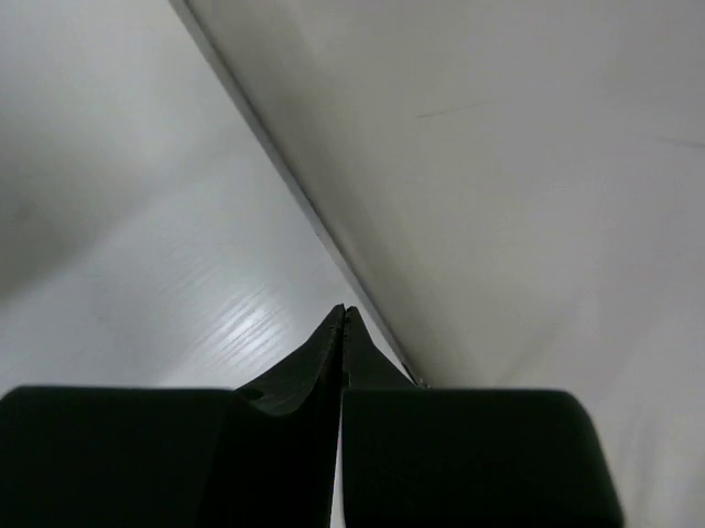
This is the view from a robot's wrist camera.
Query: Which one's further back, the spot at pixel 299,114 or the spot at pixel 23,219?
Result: The spot at pixel 299,114 lies farther out.
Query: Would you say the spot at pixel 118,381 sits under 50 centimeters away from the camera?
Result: yes
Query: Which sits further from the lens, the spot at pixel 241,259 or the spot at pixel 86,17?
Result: It's the spot at pixel 241,259.
